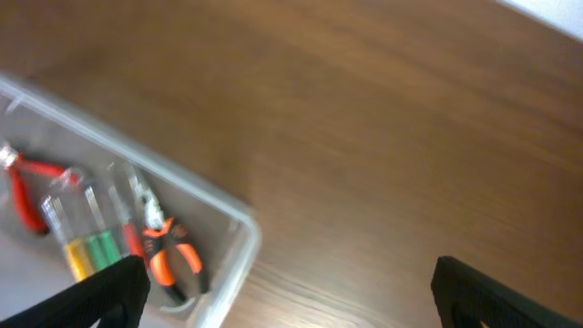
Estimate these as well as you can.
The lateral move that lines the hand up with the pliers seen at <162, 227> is 0.141 m left.
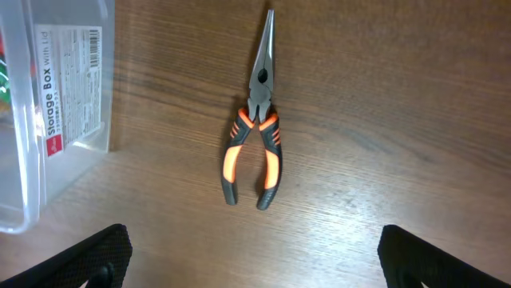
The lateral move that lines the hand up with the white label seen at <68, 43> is 0.117 m left.
